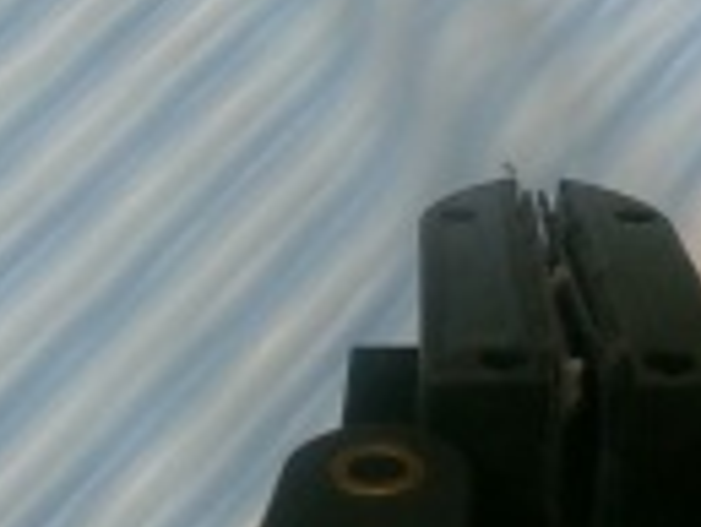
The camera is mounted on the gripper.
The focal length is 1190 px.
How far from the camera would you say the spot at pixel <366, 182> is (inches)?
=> 8.6 inches
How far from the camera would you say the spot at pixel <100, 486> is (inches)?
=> 7.8 inches
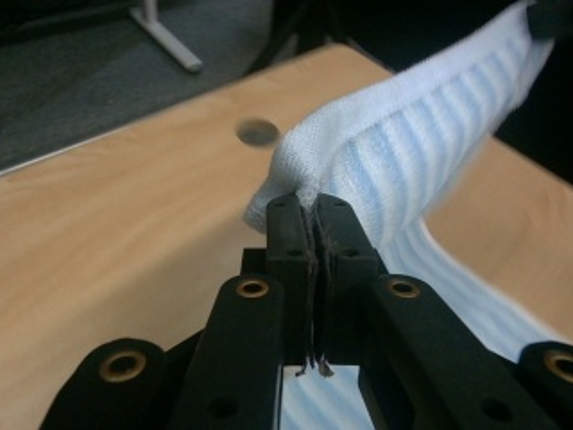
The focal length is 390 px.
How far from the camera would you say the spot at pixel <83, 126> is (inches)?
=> 48.7 inches
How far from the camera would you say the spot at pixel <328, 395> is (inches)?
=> 10.9 inches
